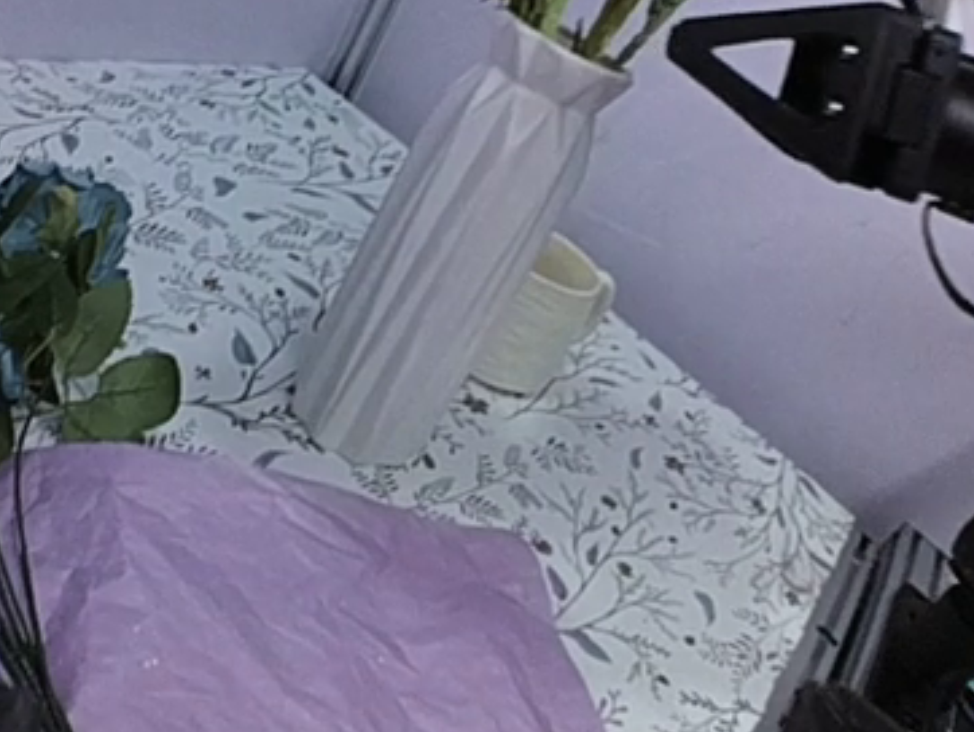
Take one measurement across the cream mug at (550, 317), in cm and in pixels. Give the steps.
True size ≈ 11.0 cm
Edge pixels: (504, 391), (587, 259)
Size in pixels = √((587 - 504)² + (391 - 259)²) = 156 px
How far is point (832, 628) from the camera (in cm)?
54.2
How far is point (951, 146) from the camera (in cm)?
29.9
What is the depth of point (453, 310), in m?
0.434
